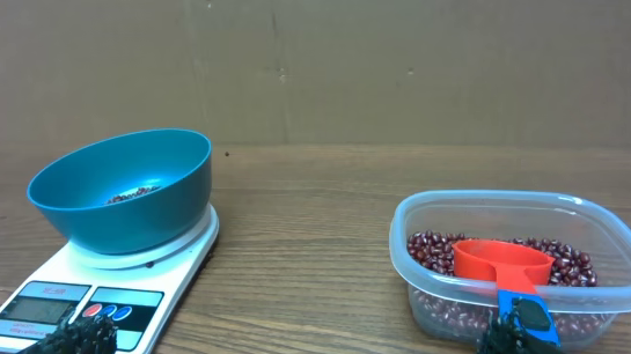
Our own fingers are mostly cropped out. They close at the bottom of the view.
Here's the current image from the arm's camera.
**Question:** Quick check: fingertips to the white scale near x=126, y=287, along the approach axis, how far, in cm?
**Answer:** 19.7cm

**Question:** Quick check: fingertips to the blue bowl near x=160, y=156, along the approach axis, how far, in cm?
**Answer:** 35.0cm

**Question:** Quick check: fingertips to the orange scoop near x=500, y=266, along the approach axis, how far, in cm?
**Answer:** 13.2cm

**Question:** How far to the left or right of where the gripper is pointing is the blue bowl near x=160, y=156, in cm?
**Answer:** left: 16.7cm

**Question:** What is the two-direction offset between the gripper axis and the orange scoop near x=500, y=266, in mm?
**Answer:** right: 129mm / down: 69mm

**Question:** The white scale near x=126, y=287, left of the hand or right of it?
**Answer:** left

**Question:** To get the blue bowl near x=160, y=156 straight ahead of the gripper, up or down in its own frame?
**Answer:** down

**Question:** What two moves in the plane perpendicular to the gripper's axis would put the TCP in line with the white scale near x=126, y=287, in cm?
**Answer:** left: 15.5cm / down: 13.8cm

